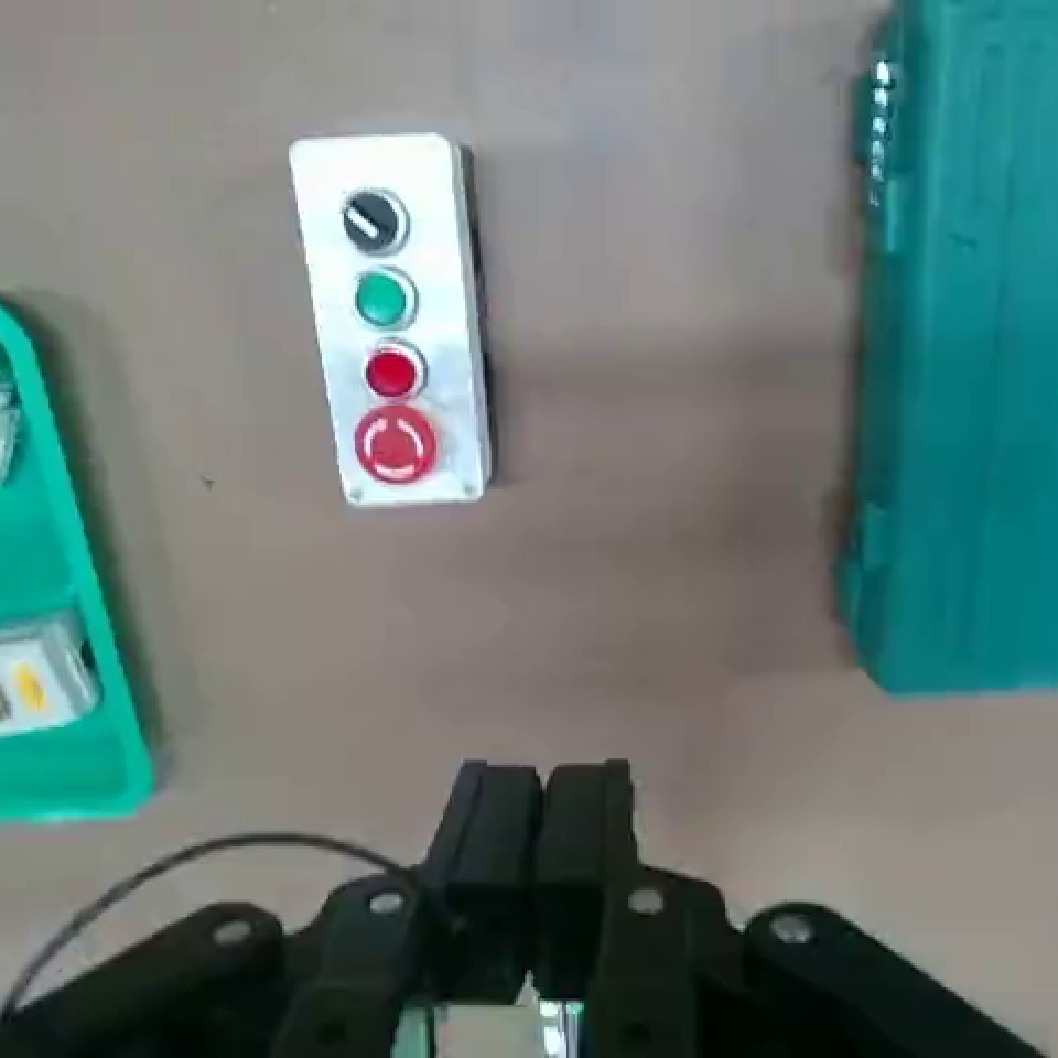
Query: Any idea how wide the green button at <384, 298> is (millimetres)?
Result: 26 millimetres
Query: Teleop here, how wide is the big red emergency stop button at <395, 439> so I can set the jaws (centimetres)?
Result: 3.7 centimetres
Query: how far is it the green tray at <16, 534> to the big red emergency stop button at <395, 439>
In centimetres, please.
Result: 28.4 centimetres
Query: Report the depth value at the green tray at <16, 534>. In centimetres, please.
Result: 51.0 centimetres
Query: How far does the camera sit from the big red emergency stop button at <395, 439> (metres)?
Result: 0.398 metres
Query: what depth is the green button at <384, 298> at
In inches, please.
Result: 15.1 inches
